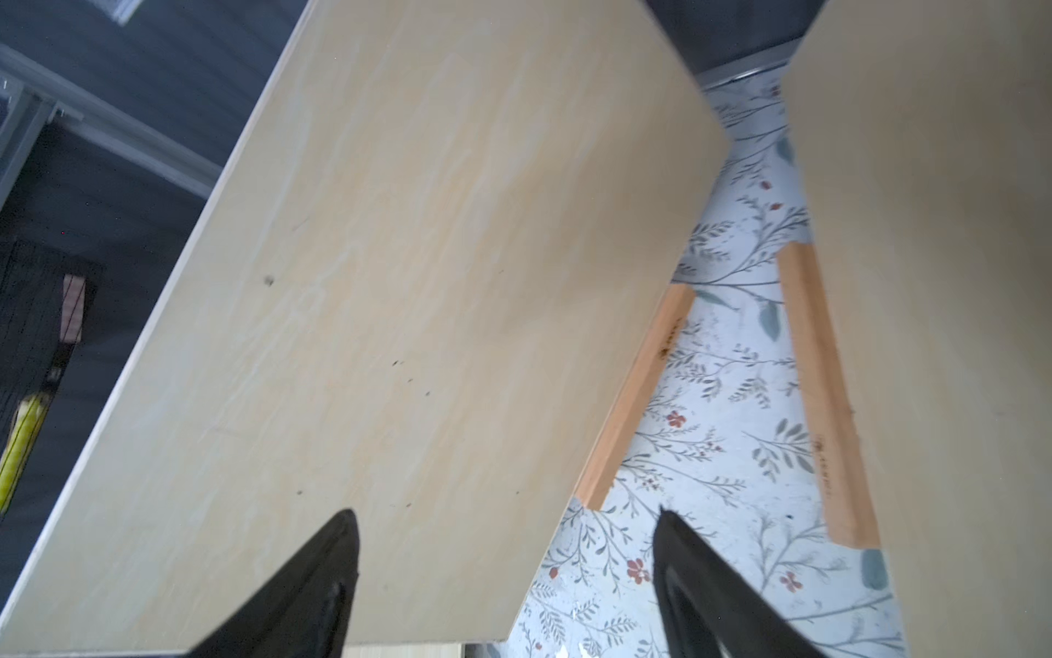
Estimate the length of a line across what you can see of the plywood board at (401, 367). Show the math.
Physical size ≈ 28.6 cm
Opposite edges: (180, 258), (586, 459)
Size in pixels = sqrt((586 - 180)^2 + (459 - 258)^2) = 453 px
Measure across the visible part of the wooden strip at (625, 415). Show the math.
Physical size ≈ 18.9 cm
Opposite edges: (585, 506), (684, 284)
Size in pixels = sqrt((684 - 585)^2 + (506 - 284)^2) = 243 px
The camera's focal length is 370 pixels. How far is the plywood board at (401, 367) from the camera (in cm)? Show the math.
Depth = focal length * physical size / size in pixels = 370 * 28.6 / 453 = 23.4 cm
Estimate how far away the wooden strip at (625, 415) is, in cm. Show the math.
Depth = focal length * physical size / size in pixels = 370 * 18.9 / 243 = 28.8 cm
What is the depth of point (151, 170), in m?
0.656
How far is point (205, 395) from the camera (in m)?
0.175
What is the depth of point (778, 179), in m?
0.347
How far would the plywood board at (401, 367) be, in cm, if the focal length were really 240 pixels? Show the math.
Depth = focal length * physical size / size in pixels = 240 * 28.6 / 453 = 15.2 cm
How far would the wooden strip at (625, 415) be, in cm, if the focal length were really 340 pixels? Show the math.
Depth = focal length * physical size / size in pixels = 340 * 18.9 / 243 = 26.4 cm
